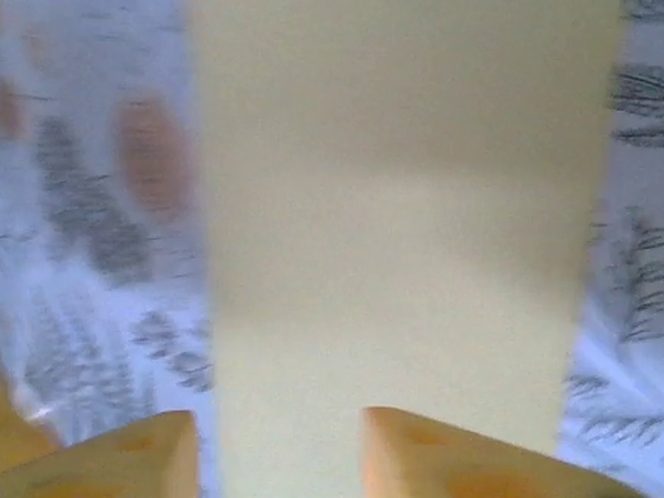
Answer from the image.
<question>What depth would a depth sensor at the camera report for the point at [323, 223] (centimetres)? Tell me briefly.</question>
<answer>Maybe 14.0 centimeters.</answer>
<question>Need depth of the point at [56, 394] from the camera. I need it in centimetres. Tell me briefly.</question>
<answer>About 30.7 centimeters from the camera.</answer>
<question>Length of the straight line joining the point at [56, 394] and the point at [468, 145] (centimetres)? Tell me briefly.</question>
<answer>Close to 27.6 centimeters.</answer>
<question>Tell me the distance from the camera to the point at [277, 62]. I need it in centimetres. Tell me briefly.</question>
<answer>Around 13.3 centimeters.</answer>
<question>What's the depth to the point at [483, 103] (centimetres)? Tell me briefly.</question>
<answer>It's 10.6 centimeters away.</answer>
